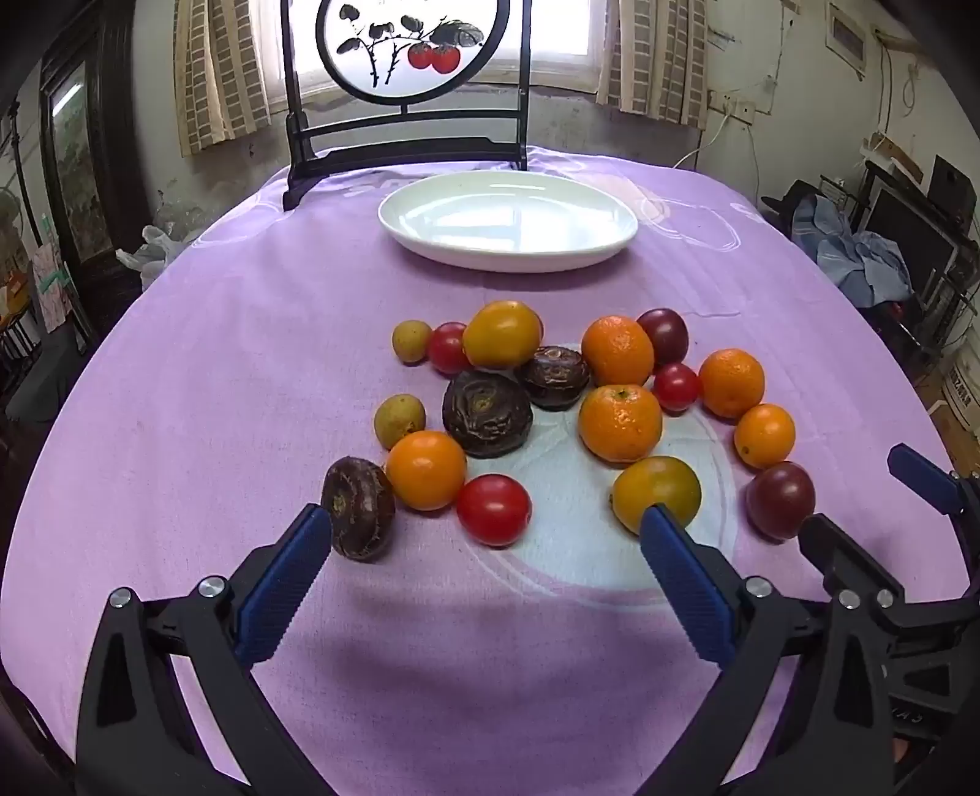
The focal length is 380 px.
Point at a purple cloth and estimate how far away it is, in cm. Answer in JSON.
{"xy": [416, 673], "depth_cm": 12.0}
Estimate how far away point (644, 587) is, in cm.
14.1
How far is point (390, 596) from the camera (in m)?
0.141
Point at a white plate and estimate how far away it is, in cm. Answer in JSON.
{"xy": [515, 222], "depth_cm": 36.4}
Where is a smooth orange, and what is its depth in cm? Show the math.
Position in the image: (620, 418)
Edges: (620, 384), (620, 462)
Size in pixels = 462 - 384 = 78 px
True size ≈ 3.8 cm
Distance from the camera = focal length * true size / size in pixels = 380 * 3.8 / 78 = 18.5 cm
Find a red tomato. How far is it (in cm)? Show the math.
Position in the image: (491, 504)
Edges: (467, 482), (520, 534)
Size in pixels = sqrt((520 - 467)^2 + (534 - 482)^2) = 74 px
True size ≈ 3.0 cm
Distance from the camera = focal length * true size / size in pixels = 380 * 3.0 / 74 = 15.4 cm
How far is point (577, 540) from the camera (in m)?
0.158
